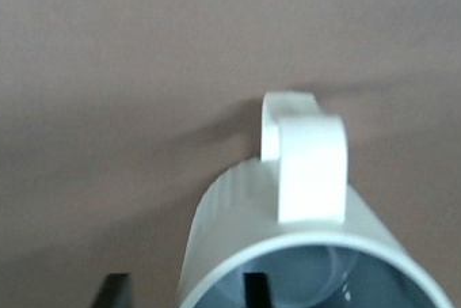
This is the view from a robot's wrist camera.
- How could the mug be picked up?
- Grip it by the handle.
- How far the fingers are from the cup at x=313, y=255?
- Around 69 mm
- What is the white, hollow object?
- It is a mug.
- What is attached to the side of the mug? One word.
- Handle
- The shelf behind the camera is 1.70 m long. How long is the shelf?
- The shelf is 1.70 m long.
